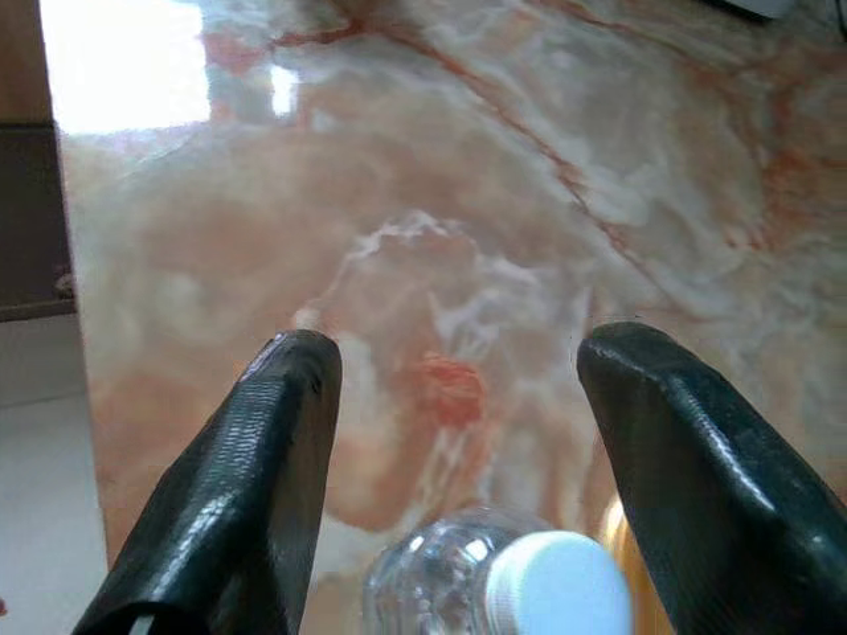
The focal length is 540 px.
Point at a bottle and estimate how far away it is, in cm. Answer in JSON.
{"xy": [492, 595], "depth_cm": 12.4}
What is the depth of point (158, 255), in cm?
26.6
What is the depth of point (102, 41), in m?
0.322
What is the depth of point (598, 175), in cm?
38.7
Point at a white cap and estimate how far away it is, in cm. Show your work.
Position in the image: (553, 582)
Endpoints: (486, 582), (625, 582)
Apparent span = 625 − 486 = 139 px
Real span ≈ 3.1 cm
Distance from the camera = focal length × real span ÷ apparent span = 540 × 3.1 ÷ 139 = 12.0 cm
